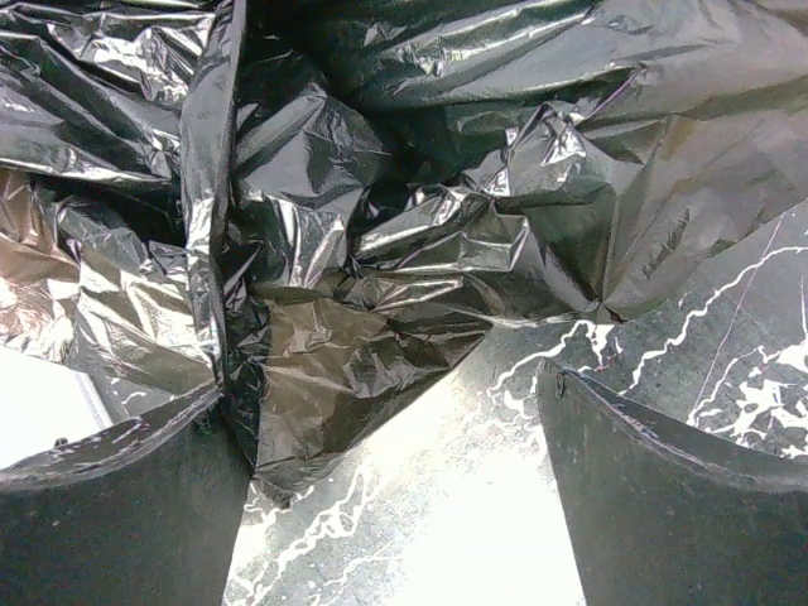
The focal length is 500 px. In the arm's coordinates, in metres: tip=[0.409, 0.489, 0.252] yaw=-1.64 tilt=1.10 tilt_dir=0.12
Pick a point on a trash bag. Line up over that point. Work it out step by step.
Trash bag: pixel (284, 205)
Going straight down, the gripper lands at: (517, 393)
Gap right in the picture ≈ -0.008 m
Gap up in the picture ≈ 0.035 m
Picture right, in the arm's axes = (cos(yaw), sin(yaw)) = (cos(-1.64), sin(-1.64)) = (-0.069, -0.998)
Picture up, in the arm's axes = (-sin(yaw), cos(yaw)) = (0.998, -0.069)
Move = gap right × picture right + gap up × picture up = -0.008 × (-0.069, -0.998) + 0.035 × (0.998, -0.069) = (0.035, 0.006) m
Target = tip + move = (0.409, 0.489) + (0.035, 0.006) = (0.444, 0.495) m
Distance to move = √(0.035² + 0.006²) = 0.036 m
Already lined up (within 0.02 m)? 0.036 ≥ 0.02, so no
